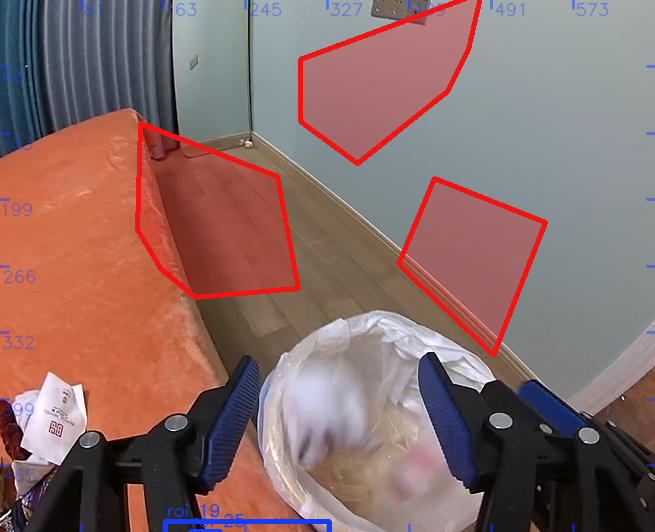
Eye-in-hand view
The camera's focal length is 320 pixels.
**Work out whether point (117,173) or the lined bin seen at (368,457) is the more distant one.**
Point (117,173)

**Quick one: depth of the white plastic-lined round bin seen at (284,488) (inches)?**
8.5 inches

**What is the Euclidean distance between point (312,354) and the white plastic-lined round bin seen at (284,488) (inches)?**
5.6 inches

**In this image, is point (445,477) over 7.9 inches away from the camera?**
Yes

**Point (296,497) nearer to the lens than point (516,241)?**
Yes

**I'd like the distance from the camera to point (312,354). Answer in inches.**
12.8 inches

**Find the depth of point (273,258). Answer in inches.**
47.3 inches

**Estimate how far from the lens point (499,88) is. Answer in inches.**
25.9 inches

